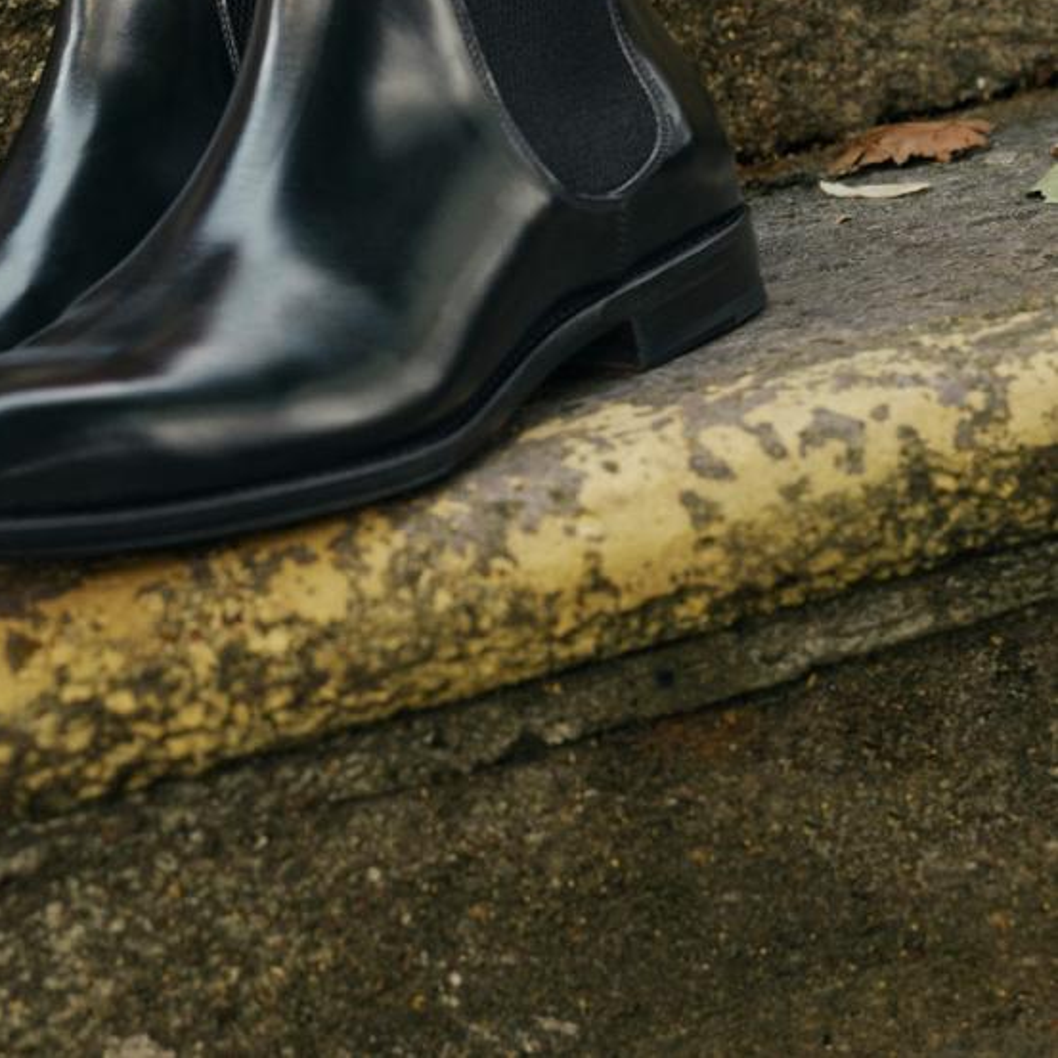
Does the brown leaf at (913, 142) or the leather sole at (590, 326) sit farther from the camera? brown leaf
